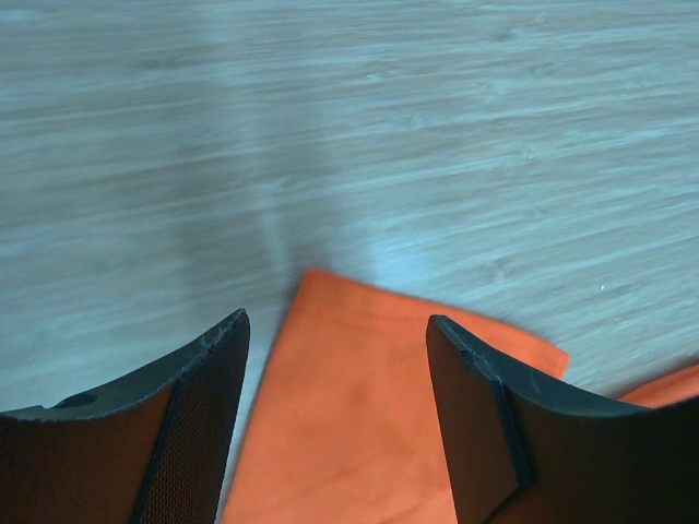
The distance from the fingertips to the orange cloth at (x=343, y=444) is 8.5 centimetres.
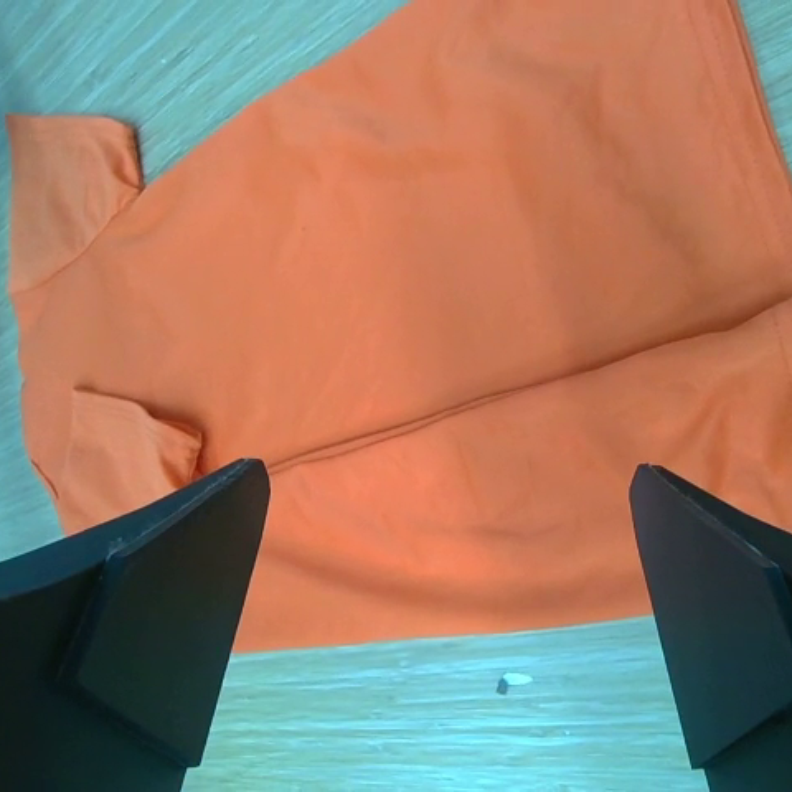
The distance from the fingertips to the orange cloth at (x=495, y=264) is 18.5 centimetres.
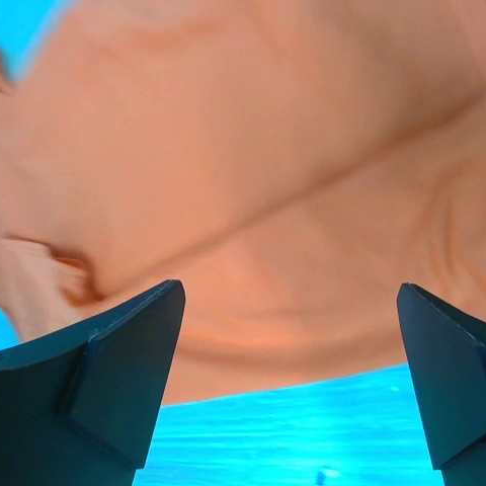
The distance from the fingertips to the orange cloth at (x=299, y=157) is 11.2 centimetres.
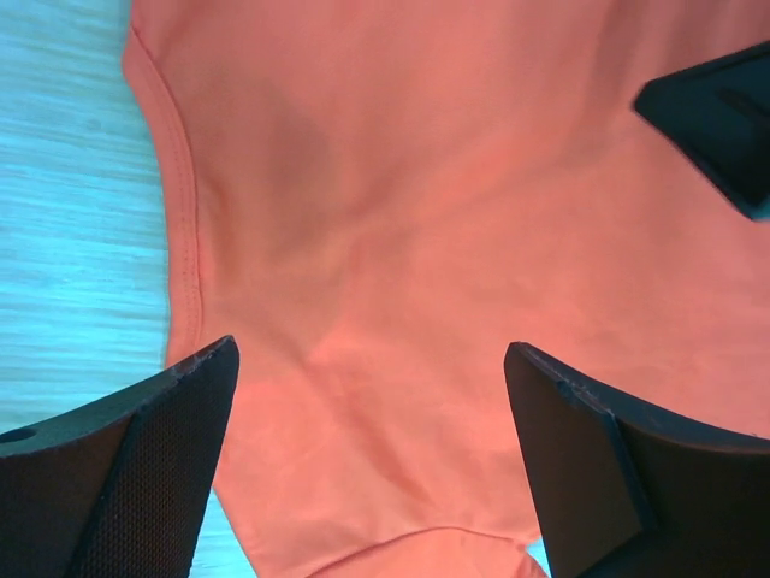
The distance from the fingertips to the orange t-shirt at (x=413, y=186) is 10.7 centimetres.
